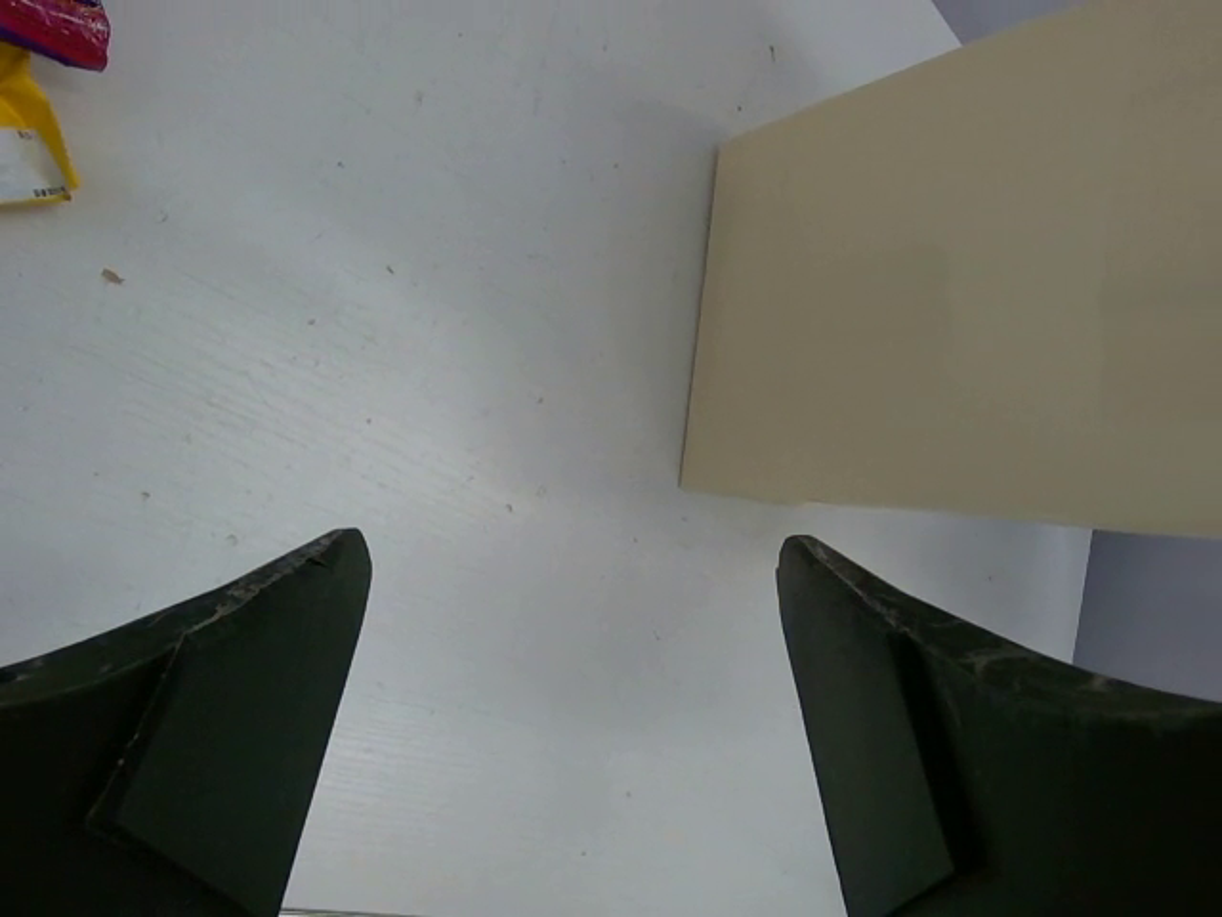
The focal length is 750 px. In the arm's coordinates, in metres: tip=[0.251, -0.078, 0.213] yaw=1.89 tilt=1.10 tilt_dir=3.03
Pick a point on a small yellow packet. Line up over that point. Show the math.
Small yellow packet: at (35, 167)
Where the gripper would land: (282, 528)
Error right in the picture ≈ -0.086 m
Error up in the picture ≈ 0.121 m
Picture right, in the arm's axes = (cos(yaw), sin(yaw)) = (cos(1.89), sin(1.89)) = (-0.314, 0.949)
Picture up, in the arm's axes = (-sin(yaw), cos(yaw)) = (-0.949, -0.314)
Move = error right × picture right + error up × picture up = -0.086 × (-0.314, 0.949) + 0.121 × (-0.949, -0.314) = (-0.088, -0.120) m
Goal = tip + move = (0.251, -0.078) + (-0.088, -0.120) = (0.163, -0.198) m
Length of the move = √((-0.088)² + (-0.120)²) = 0.149 m
Lined up before the move (within 0.02 m)? 0.149 ≥ 0.02, so no
